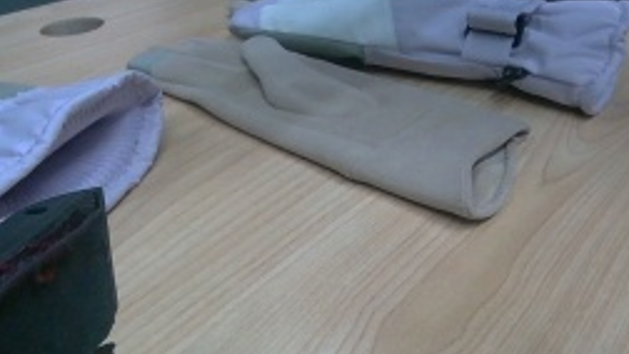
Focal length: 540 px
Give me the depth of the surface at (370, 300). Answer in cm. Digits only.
17.9
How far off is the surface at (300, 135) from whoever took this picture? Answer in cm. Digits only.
26.0
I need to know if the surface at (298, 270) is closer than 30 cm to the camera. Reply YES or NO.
YES
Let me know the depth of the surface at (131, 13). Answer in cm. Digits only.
47.2
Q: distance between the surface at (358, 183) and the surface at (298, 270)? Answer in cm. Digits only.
5.9
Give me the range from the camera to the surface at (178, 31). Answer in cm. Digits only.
42.8
